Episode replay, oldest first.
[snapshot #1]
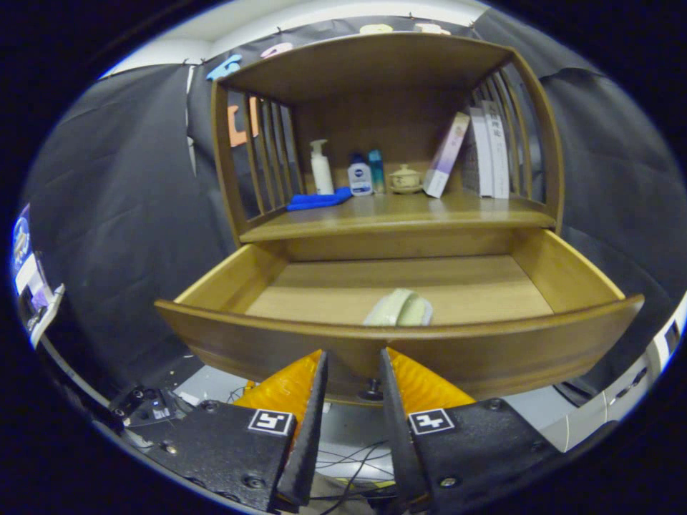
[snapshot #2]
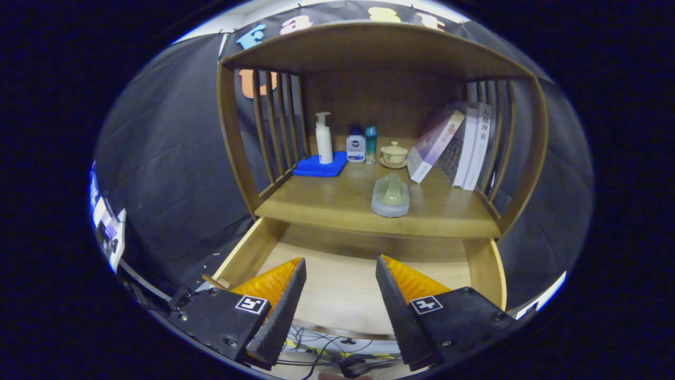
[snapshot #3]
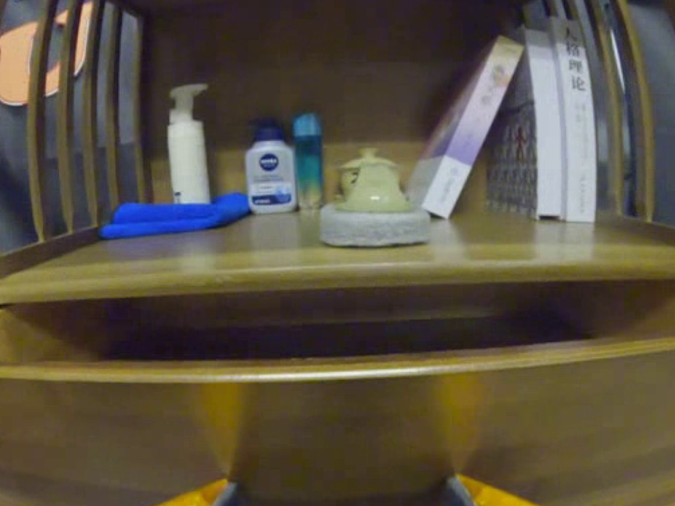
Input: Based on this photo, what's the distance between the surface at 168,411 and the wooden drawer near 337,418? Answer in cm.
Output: 5.5cm
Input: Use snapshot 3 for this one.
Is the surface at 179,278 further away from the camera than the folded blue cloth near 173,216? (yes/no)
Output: no
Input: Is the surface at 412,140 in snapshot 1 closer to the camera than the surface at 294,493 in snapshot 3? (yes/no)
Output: no
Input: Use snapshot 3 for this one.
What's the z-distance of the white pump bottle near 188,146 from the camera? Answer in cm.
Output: 49.1cm
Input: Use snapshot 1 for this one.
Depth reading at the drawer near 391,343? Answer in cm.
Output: 13.0cm
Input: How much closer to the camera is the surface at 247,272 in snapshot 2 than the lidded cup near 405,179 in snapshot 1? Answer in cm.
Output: 25.5cm
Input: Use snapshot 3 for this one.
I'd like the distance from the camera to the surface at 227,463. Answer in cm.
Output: 12.7cm
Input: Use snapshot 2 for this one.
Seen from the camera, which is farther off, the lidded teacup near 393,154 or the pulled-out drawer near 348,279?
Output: the lidded teacup
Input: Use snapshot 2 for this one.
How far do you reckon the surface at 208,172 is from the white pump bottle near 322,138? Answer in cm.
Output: 84.7cm
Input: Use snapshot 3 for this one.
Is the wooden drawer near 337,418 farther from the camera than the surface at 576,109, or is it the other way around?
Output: the surface at 576,109
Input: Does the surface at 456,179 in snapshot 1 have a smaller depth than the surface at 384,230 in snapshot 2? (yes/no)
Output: no
